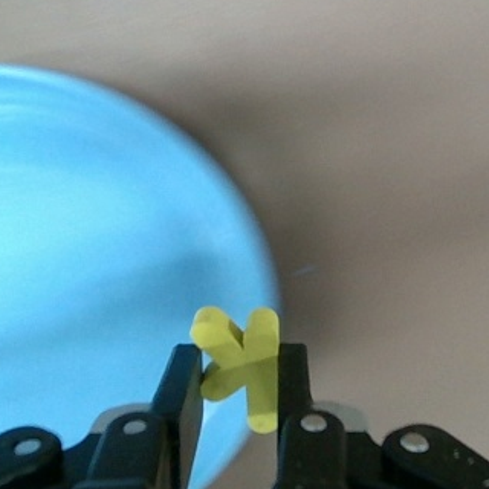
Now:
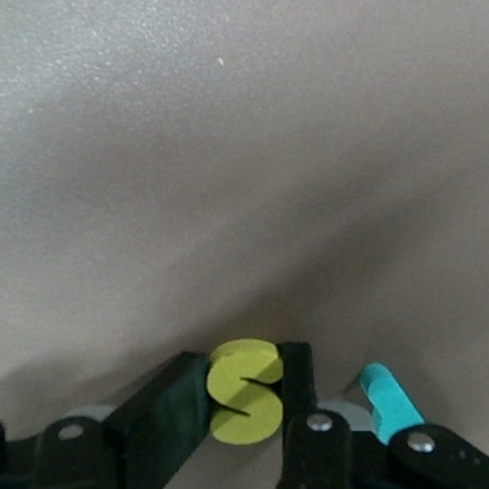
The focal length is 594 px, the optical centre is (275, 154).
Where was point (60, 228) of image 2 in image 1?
out of view
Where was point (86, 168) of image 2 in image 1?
out of view
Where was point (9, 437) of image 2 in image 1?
on the gripper
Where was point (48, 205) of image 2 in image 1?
out of view
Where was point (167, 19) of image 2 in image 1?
out of view
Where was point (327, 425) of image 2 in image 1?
on the gripper
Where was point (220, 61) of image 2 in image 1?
out of view
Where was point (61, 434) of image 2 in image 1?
on the gripper
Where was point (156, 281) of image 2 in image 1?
out of view
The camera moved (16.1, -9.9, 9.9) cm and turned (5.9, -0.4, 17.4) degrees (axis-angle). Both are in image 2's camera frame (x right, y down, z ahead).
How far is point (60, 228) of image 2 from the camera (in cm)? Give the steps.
Match in image 1: out of view, so can't triangulate
Depth by eye ~ 14.5 cm
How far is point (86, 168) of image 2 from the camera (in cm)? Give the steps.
Match in image 1: out of view, so can't triangulate
Depth by eye ~ 14.5 cm
